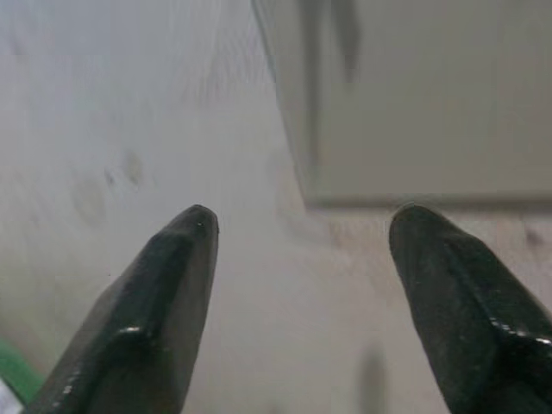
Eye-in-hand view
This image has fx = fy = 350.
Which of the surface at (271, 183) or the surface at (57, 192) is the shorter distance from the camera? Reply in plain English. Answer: the surface at (271, 183)
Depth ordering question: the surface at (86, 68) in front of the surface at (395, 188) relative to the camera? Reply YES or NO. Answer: NO
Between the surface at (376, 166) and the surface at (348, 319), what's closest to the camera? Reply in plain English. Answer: That would be the surface at (376, 166).
